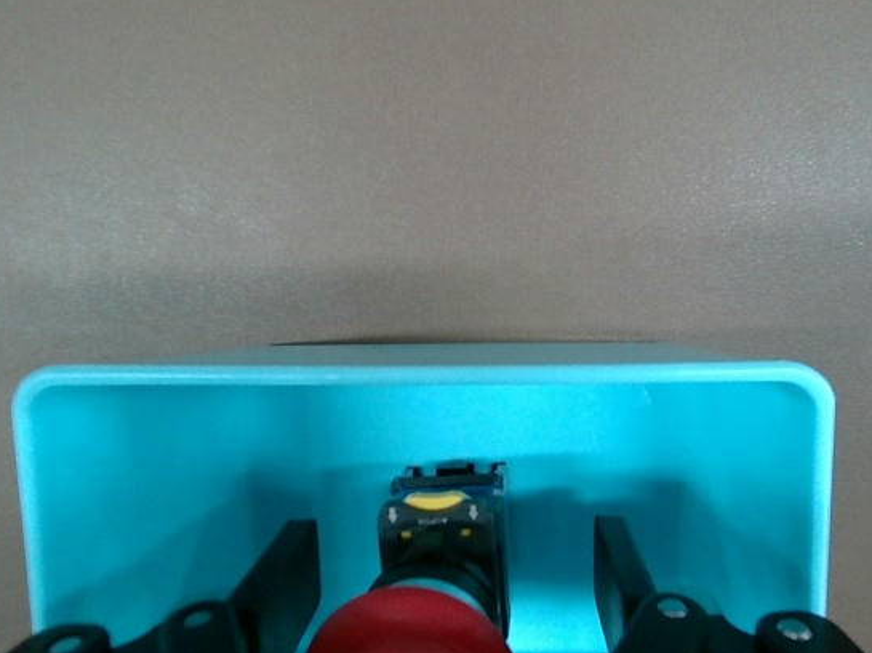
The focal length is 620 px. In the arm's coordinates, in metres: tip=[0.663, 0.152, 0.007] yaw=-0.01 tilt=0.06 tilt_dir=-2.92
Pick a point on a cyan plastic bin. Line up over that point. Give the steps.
Cyan plastic bin: pixel (108, 447)
Going straight down, the gripper lands at: (463, 518)
Offset right in the picture ≈ -0.064 m
Offset up in the picture ≈ 0.039 m
Picture right, in the arm's axes = (cos(yaw), sin(yaw)) = (cos(-0.01), sin(-0.01)) = (1.000, -0.010)
Picture up, in the arm's axes = (-sin(yaw), cos(yaw)) = (0.010, 1.000)
Move = offset right · picture right + offset up · picture up = -0.064 · (1.000, -0.010) + 0.039 · (0.010, 1.000) = (-0.064, 0.040) m
New position = tip + move = (0.663, 0.152) + (-0.064, 0.040) = (0.599, 0.192) m
Distance to move = √((-0.064)² + 0.040²) = 0.075 m
Already lined up (within 0.02 m)? 0.075 ≥ 0.02, so no
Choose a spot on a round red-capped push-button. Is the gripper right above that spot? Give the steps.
Round red-capped push-button: pixel (407, 642)
Going straight down, the gripper lands at: (463, 518)
Offset right in the picture ≈ 0.000 m
Offset up in the picture ≈ 0.015 m (as if seen from straight overhead; perspective puts the point's pixel below the landing spot)
Picture right, in the arm's axes = (cos(yaw), sin(yaw)) = (cos(-0.01), sin(-0.01)) = (1.000, -0.010)
Picture up, in the arm's axes = (-sin(yaw), cos(yaw)) = (0.010, 1.000)
Move = offset right · picture right + offset up · picture up = 0.000 · (1.000, -0.010) + 0.015 · (0.010, 1.000) = (0.000, 0.015) m
New position = tip + move = (0.663, 0.152) + (0.000, 0.015) = (0.663, 0.167) m
Distance to move = √(0.000² + 0.015²) = 0.015 m
Lined up (within 0.02 m)? 0.015 < 0.02, so yes
